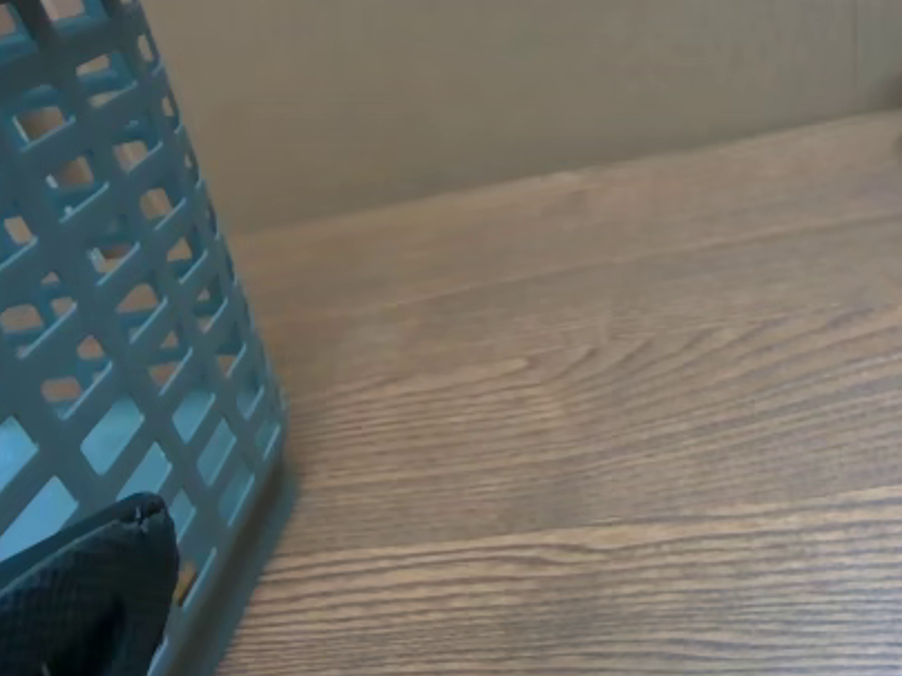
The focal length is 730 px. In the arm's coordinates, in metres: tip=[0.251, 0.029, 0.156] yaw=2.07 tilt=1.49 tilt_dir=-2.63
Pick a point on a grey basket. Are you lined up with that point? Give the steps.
Grey basket: pixel (61, 355)
Spot straight below the gripper: below the image
Error right in the image ≈ -0.156 m
Error up in the image ≈ 0.113 m
Image right, in the arm's axes = (cos(yaw), sin(yaw)) = (cos(2.07), sin(2.07)) = (-0.479, 0.878)
Image up, in the arm's axes = (-sin(yaw), cos(yaw)) = (-0.878, -0.479)
Move = error right × image right + error up × image up = -0.156 × (-0.479, 0.878) + 0.113 × (-0.878, -0.479) = (-0.024, -0.191) m
Goal = tip + move = (0.251, 0.029) + (-0.024, -0.191) = (0.227, -0.162) m
Length of the move = √((-0.024)² + (-0.191)²) = 0.193 m
Lined up (within 0.02 m)? 0.193 ≥ 0.02, so no
